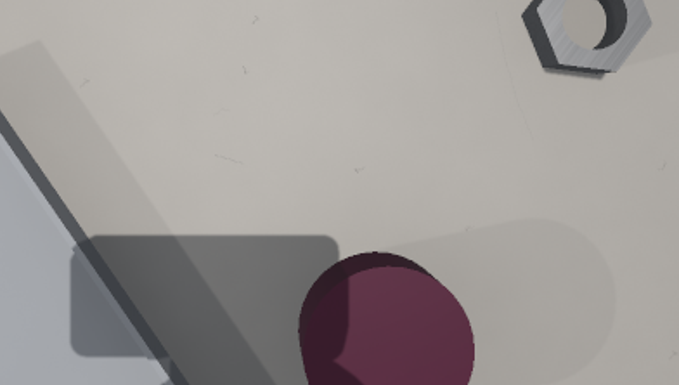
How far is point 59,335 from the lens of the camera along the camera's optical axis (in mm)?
292

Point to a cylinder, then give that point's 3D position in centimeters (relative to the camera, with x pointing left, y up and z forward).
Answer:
(385,345), at (-1.3, -4.5, 27.3)

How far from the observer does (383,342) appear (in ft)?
0.896

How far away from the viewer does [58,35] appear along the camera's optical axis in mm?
287

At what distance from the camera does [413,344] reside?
10.79 inches

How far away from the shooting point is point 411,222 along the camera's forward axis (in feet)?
0.992

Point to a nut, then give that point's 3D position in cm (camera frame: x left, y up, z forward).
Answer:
(615, 7), at (-8.8, 5.9, 29.3)

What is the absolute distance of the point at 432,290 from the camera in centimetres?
27.3

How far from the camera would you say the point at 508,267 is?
30.6 cm
